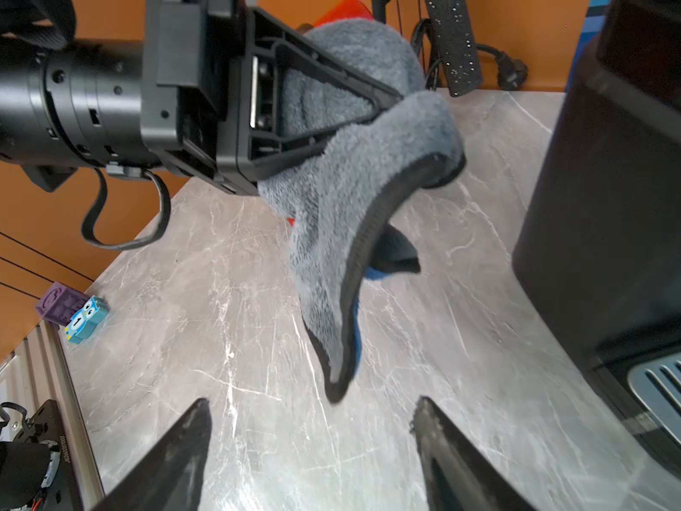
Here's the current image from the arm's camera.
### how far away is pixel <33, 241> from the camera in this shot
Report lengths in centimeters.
46.9 cm

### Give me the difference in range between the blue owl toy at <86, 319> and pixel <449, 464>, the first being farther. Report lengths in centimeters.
38.7 cm

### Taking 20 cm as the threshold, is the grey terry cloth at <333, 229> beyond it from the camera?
No

